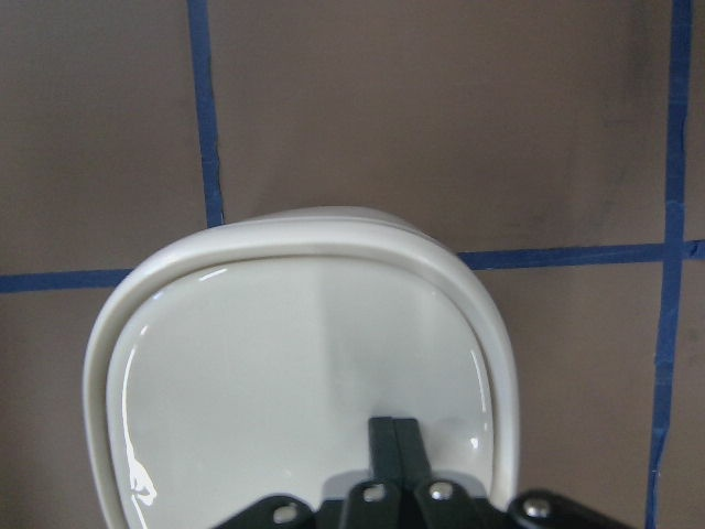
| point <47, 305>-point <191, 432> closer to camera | Point <191, 432>. |
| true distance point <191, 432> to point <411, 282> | 8.0 cm. |
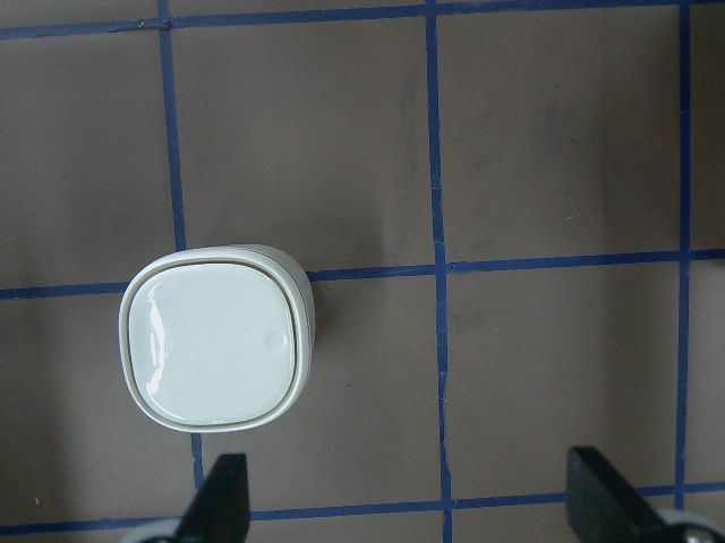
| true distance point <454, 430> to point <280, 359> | 22.9 cm. |
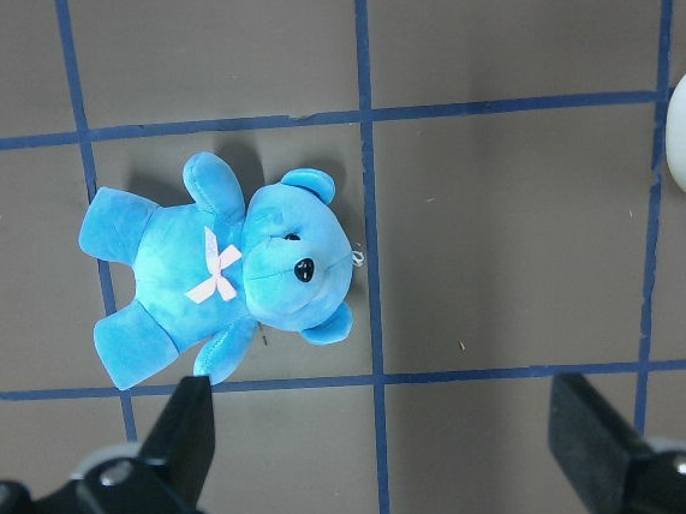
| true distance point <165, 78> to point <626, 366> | 46.6 cm. |
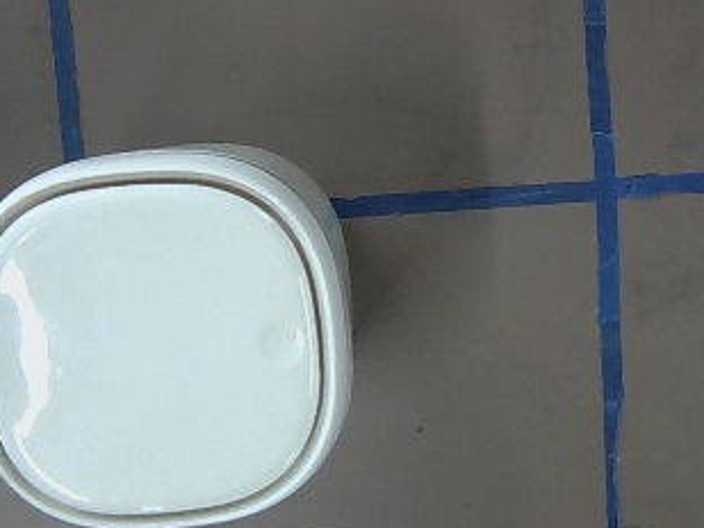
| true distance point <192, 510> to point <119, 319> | 7.2 cm. |
